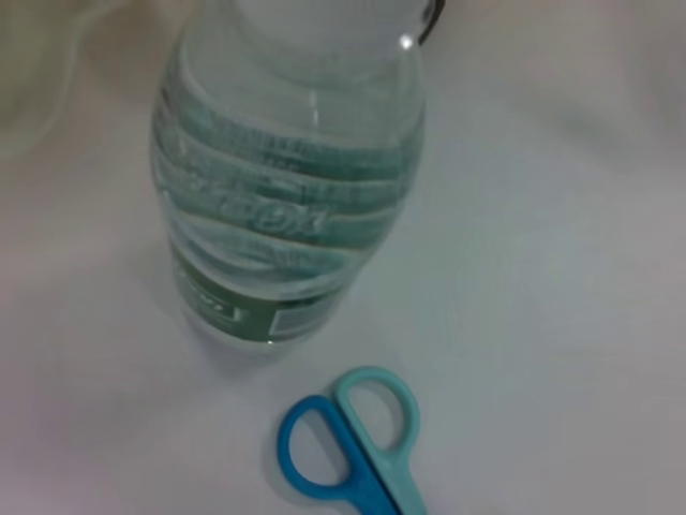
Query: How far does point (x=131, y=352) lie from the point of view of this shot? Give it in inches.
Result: 9.0 inches
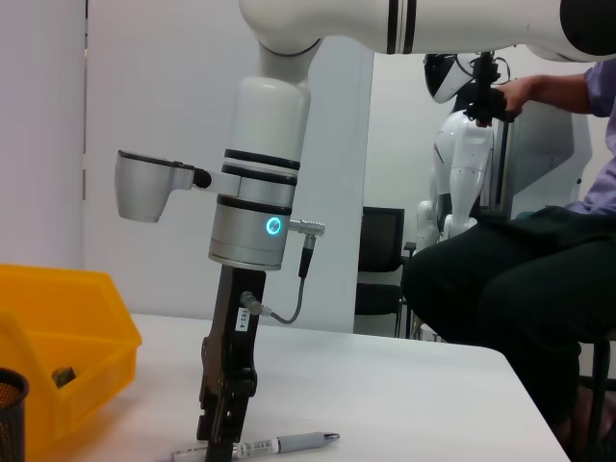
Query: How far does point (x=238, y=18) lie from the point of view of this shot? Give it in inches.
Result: 31.4 inches
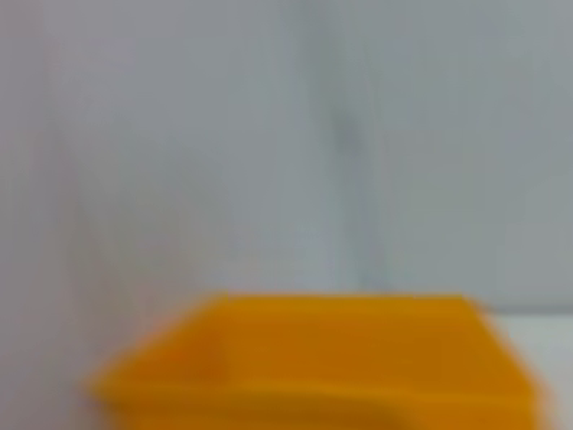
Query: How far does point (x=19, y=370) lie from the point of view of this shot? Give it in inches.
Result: 18.5 inches
